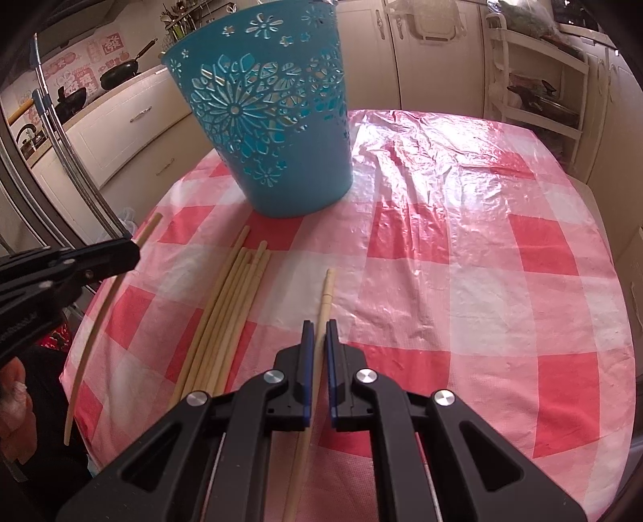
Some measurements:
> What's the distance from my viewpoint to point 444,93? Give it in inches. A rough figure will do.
29in
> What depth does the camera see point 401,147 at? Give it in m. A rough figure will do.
0.23m
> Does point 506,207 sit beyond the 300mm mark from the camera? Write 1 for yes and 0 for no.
0
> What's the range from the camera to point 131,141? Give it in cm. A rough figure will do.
77cm
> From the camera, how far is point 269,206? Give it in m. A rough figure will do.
0.19m
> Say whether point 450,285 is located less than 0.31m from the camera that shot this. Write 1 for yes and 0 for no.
1
